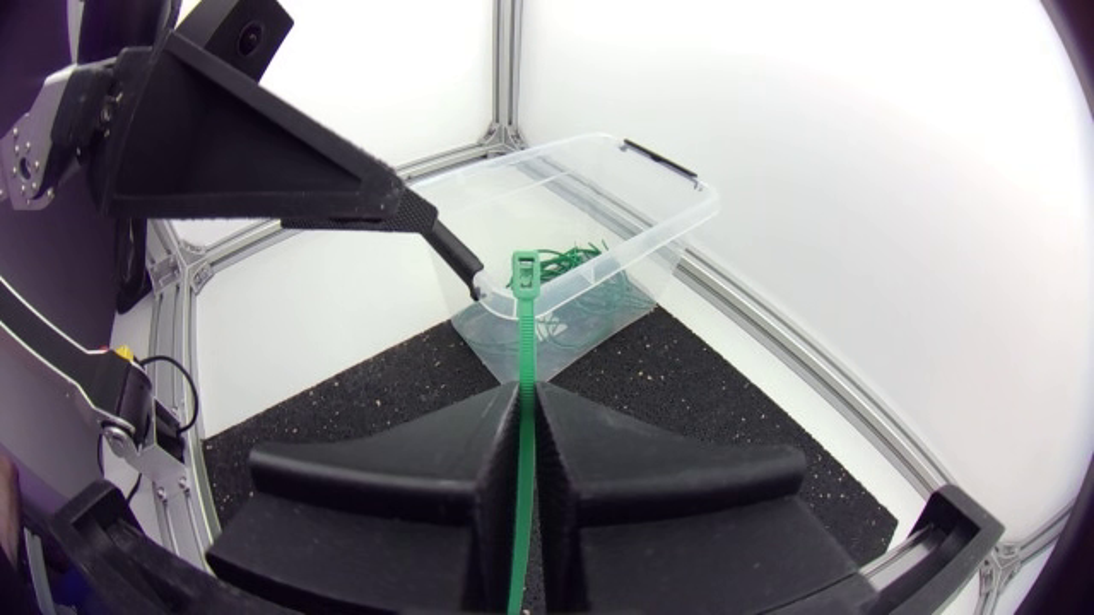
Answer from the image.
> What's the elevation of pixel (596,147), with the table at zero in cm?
17.2 centimeters
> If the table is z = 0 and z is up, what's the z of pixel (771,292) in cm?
3.6 centimeters
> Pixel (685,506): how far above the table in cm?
30.8 centimeters
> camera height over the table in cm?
34.9 centimeters
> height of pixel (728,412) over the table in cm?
0.0 centimeters
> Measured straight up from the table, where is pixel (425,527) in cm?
30.4 centimeters
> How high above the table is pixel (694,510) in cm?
30.7 centimeters
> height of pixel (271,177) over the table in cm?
30.8 centimeters
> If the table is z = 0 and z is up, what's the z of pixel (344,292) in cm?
0.0 centimeters
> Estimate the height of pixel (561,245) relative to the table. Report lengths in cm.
4.2 centimeters
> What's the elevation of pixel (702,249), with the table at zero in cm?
3.2 centimeters
